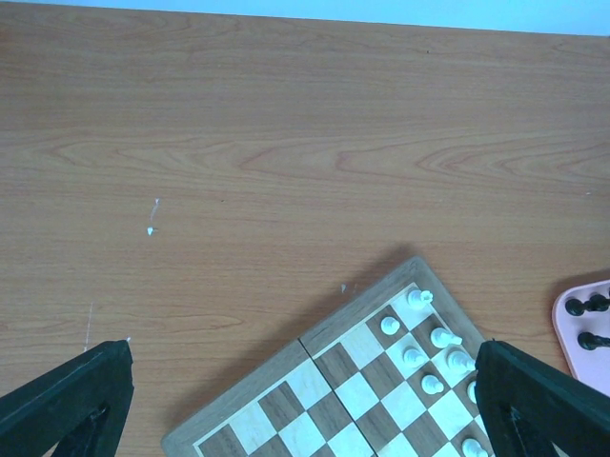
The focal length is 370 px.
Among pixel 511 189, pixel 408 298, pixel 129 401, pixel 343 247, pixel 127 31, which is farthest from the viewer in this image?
pixel 127 31

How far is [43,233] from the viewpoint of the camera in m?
0.373

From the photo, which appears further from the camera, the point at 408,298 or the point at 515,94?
the point at 515,94

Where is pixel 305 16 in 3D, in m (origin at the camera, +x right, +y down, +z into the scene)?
(0.005, -0.270, 0.467)

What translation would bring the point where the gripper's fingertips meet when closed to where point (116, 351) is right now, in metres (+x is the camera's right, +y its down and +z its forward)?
(-0.045, -0.006, -0.008)

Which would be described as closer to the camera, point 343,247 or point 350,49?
point 343,247

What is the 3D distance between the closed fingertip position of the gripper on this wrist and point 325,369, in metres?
0.252

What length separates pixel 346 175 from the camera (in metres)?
0.411

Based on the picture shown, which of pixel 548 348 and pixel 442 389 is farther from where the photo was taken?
pixel 548 348

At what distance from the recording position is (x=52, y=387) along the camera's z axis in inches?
2.65

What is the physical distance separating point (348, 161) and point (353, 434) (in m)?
0.271

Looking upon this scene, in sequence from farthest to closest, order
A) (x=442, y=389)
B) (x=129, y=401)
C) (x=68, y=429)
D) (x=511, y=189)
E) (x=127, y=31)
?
(x=127, y=31), (x=511, y=189), (x=442, y=389), (x=129, y=401), (x=68, y=429)

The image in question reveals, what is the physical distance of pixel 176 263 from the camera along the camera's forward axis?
373mm

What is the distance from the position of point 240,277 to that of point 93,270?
0.145 metres

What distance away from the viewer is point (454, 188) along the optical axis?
41.4 centimetres

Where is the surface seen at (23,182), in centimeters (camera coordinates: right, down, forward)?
(-29.2, -5.0, 38.7)

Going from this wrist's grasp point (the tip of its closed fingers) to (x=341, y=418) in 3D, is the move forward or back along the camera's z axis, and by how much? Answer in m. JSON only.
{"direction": "forward", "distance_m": 0.225}

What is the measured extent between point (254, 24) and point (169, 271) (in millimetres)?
320

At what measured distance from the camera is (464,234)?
1.313 feet

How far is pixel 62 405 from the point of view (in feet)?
0.224

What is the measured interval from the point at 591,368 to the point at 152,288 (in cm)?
44.1

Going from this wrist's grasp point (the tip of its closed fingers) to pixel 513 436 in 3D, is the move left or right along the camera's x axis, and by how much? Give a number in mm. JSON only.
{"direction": "right", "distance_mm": 45}

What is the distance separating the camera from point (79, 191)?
1.270ft

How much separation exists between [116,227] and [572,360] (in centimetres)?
47.1

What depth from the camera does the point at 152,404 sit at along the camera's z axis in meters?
0.336

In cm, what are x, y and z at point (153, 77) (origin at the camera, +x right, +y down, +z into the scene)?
(-17.2, -17.8, 43.1)

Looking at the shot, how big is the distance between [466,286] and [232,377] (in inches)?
9.91
